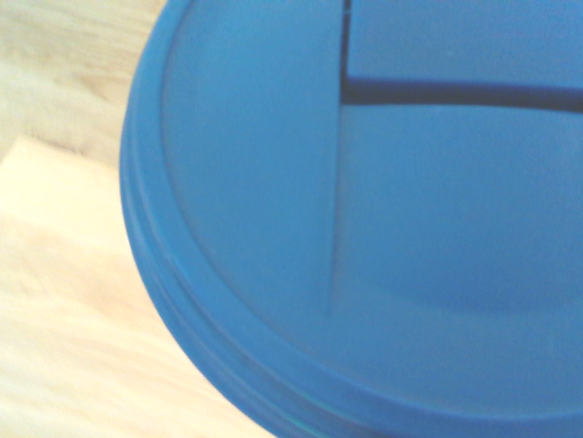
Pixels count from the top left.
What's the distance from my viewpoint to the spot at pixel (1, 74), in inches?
17.3 inches.
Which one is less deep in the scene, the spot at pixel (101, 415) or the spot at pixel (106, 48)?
The spot at pixel (101, 415).
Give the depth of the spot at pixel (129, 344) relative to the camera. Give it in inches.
15.1 inches.
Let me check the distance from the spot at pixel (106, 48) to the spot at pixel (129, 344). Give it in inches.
9.4 inches.
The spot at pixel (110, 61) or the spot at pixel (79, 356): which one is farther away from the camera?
The spot at pixel (110, 61).
